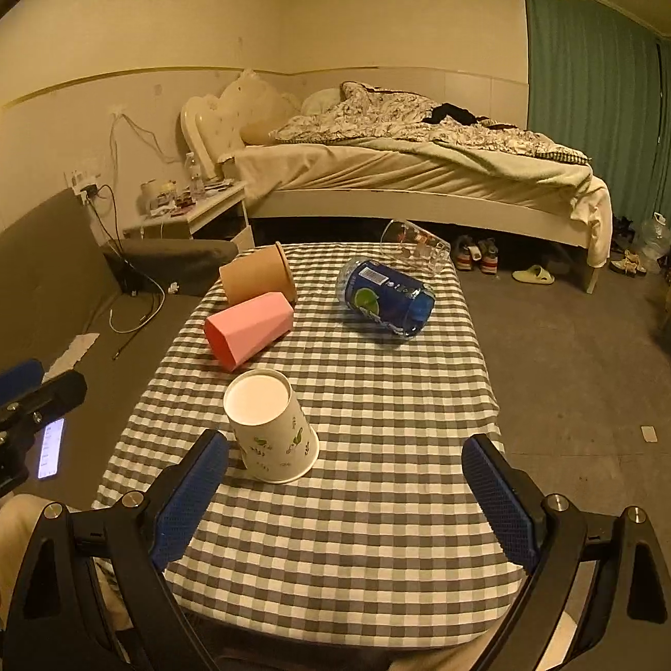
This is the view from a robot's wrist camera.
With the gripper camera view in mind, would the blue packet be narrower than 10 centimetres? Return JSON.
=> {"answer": true}
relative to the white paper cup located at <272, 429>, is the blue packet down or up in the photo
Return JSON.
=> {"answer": "up"}
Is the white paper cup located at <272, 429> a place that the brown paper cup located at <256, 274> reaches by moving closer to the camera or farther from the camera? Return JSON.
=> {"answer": "closer"}
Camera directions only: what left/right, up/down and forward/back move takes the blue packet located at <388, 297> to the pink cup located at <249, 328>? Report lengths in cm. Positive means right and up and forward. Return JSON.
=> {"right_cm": -15.2, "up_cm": -3.5, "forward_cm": -1.9}
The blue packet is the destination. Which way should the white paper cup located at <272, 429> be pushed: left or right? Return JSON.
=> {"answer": "right"}
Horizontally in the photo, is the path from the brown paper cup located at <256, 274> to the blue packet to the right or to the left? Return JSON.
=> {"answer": "right"}
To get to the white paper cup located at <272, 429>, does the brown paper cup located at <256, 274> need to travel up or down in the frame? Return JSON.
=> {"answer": "down"}
